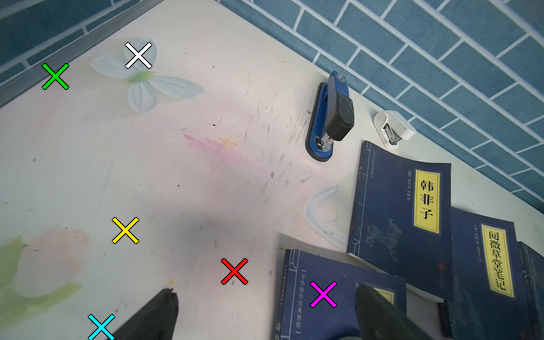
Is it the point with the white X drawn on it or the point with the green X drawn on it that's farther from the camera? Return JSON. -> {"estimate": "point with the white X drawn on it"}
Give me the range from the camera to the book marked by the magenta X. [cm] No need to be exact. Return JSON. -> {"estimate_cm": 18}
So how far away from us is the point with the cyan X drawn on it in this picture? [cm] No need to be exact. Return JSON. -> {"estimate_cm": 14}
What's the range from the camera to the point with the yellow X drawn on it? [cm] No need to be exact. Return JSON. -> {"estimate_cm": 16}
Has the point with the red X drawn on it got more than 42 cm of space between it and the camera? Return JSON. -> {"estimate": false}
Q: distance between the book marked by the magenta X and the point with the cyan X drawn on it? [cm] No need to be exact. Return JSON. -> {"estimate_cm": 18}
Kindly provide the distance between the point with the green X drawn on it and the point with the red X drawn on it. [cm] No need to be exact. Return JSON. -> {"estimate_cm": 26}
